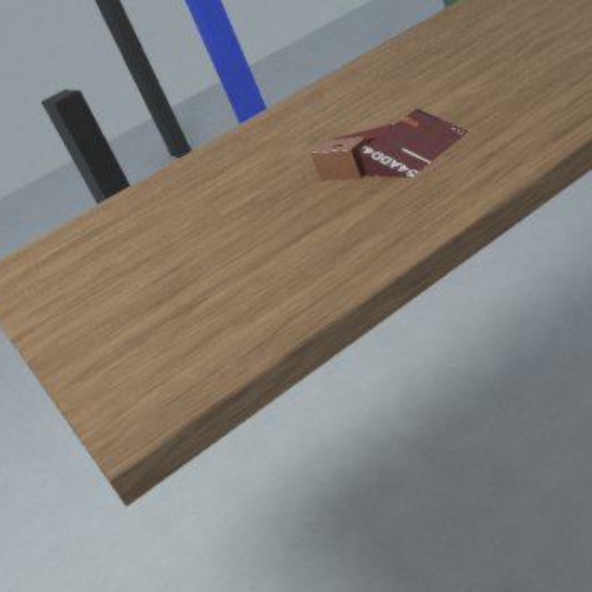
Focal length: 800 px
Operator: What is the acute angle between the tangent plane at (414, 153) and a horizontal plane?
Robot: 26 degrees.
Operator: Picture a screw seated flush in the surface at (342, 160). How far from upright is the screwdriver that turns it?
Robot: 89 degrees.
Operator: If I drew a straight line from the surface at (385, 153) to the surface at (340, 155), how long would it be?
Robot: 2.1 inches.
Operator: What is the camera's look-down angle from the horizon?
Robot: 27 degrees.
